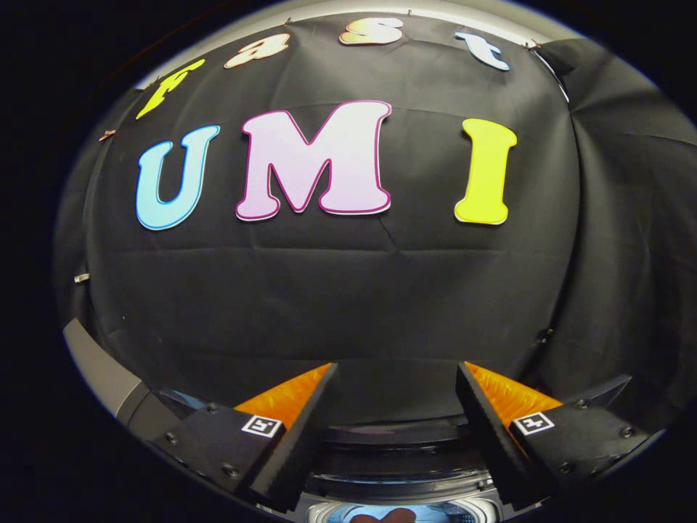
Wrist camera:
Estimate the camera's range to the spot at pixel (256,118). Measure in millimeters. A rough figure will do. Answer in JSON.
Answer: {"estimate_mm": 424}
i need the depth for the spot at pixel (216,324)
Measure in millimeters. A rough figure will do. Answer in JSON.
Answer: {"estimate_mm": 563}
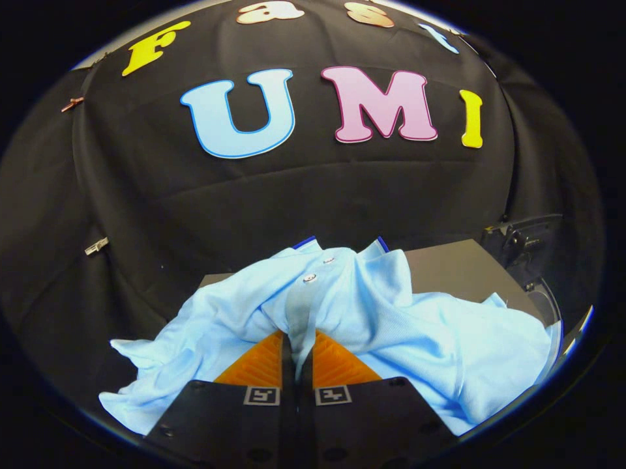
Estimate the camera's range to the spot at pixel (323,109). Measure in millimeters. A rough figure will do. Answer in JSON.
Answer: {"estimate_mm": 479}
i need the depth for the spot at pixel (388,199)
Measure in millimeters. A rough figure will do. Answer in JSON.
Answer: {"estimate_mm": 656}
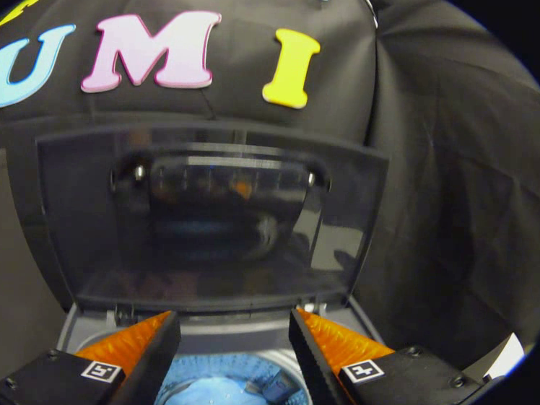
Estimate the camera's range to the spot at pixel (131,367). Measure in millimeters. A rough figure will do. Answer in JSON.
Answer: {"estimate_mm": 57}
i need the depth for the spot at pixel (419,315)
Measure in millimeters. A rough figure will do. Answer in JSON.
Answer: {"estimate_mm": 561}
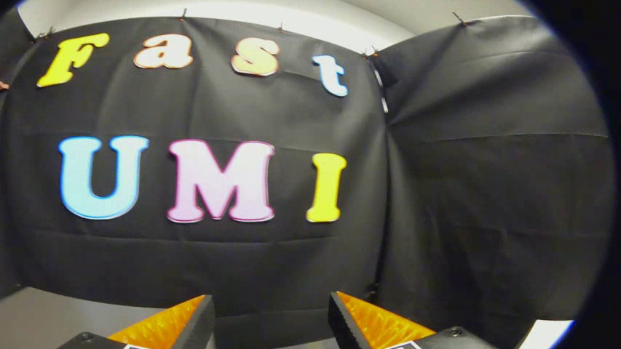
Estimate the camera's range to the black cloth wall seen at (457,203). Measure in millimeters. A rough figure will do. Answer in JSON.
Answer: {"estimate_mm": 697}
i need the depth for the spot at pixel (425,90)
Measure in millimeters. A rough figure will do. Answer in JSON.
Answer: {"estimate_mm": 788}
